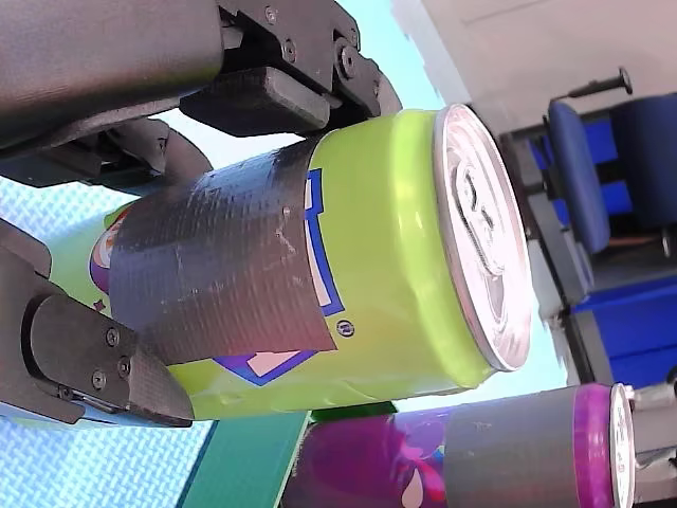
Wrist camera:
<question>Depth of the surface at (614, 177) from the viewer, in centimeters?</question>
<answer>It's roughly 224.1 centimeters from the lens.</answer>
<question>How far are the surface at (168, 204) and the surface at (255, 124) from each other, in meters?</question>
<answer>It's about 0.027 meters.</answer>
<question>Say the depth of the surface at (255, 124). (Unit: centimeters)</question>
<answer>It's roughly 13.1 centimeters from the lens.</answer>
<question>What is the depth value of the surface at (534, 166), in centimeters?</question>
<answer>Looks like 240.9 centimeters.</answer>
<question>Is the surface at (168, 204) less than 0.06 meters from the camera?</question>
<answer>No</answer>
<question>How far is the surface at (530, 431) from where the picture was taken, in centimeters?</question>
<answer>Approximately 23.8 centimeters.</answer>
